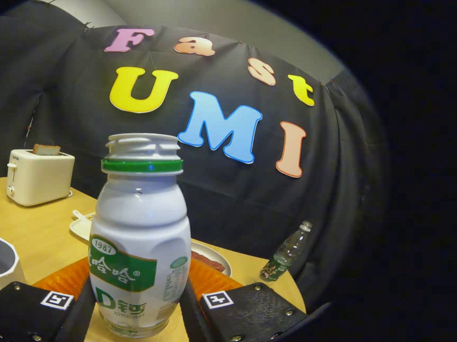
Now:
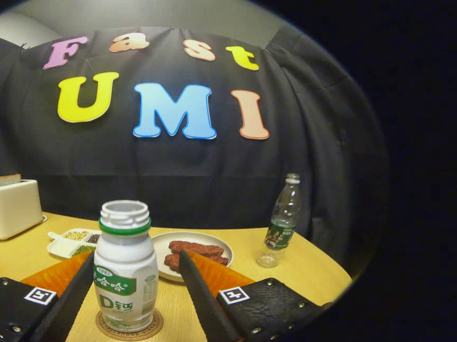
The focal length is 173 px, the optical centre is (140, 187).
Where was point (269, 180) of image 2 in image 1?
[284, 216]
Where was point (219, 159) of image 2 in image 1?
[248, 184]
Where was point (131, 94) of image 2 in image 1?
[185, 99]
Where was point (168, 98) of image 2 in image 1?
[219, 113]
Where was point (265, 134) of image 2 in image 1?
[298, 173]
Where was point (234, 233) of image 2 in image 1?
[237, 256]
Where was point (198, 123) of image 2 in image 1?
[241, 145]
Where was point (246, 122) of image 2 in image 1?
[285, 156]
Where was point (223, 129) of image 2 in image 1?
[261, 157]
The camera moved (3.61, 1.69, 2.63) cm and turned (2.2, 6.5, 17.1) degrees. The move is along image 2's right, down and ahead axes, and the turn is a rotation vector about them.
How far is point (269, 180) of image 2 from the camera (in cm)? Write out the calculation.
Match in image 1: (284, 216)
Lens distortion: too large to triangulate
Estimated depth ≈ 60.0 cm
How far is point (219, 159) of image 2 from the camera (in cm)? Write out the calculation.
Match in image 1: (248, 184)
Lens distortion: too large to triangulate
Estimated depth ≈ 63.1 cm
